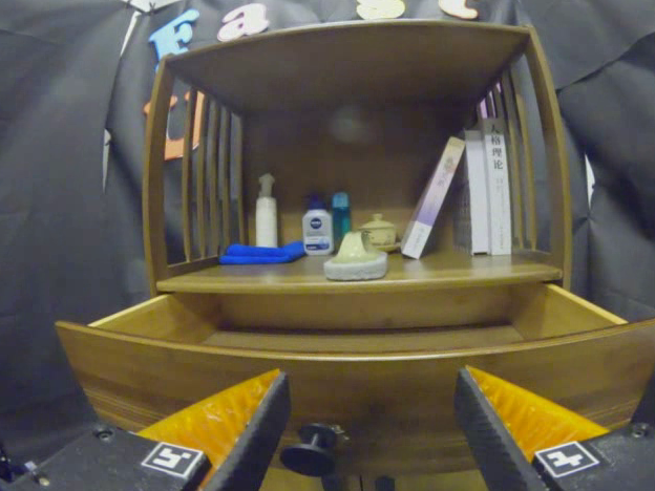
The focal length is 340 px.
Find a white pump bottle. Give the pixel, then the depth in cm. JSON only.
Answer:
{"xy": [267, 213], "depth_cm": 69.4}

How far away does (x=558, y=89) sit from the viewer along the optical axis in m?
0.823

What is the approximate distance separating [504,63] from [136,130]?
4.105 feet

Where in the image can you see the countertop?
(431, 273)

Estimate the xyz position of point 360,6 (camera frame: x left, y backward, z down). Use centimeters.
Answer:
(-8.0, -98.7, -106.5)

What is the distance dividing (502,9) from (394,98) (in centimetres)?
91.2

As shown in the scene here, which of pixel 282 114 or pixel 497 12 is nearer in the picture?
pixel 282 114

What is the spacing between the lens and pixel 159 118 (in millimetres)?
413

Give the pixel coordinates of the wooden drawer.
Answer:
(368, 374)

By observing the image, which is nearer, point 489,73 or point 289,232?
point 489,73

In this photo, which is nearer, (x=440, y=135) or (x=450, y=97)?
(x=450, y=97)

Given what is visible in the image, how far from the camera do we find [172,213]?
3.567 feet

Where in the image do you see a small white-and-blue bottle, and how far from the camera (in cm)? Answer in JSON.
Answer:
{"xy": [316, 228], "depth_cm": 68.4}

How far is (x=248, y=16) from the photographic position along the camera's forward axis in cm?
103.6

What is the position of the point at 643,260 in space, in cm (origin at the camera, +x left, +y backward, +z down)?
(-82.9, -59.7, 5.1)

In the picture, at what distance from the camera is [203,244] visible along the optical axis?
22.14 inches

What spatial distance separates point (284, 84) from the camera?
21.66 inches

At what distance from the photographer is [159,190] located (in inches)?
16.91

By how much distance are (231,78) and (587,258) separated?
1.114 meters

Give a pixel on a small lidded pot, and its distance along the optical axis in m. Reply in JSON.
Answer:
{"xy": [380, 229], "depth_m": 0.629}

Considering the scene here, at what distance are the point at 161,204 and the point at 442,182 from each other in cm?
43.4

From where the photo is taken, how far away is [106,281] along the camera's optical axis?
3.479ft

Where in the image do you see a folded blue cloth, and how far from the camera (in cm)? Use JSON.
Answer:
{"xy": [261, 254], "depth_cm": 60.2}
